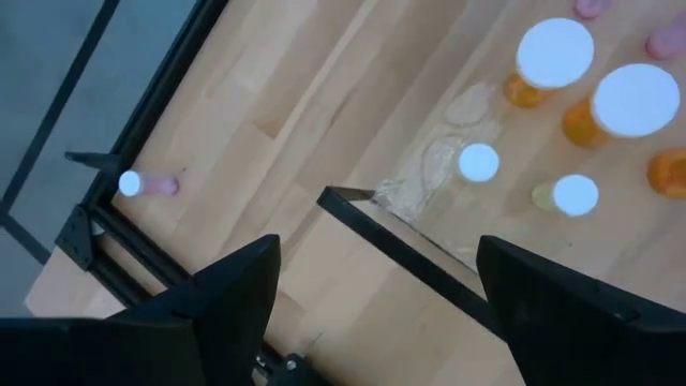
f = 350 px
<question>In the gripper frame, where vertically is the stray bottle at (555, 46) compared with the gripper's line of pointing?
A. up: 0.071 m B. down: 0.071 m</question>
<answer>A</answer>
<question>How much further along its pointing direction must the tool tip go to reach the level of the pink bottle at (139, 183)?
A. 0.372 m B. 0.564 m C. 0.245 m D. 0.162 m</question>
<answer>C</answer>
<question>Moving forward 0.2 m along where it's aimed, does the hand stay short of the stray bottle at (555, 46)?
A. Yes B. No</question>
<answer>B</answer>
<question>Tell me whether the pink bottle at (139, 183) is left or right of the end effector.
A. left B. right</question>
<answer>A</answer>
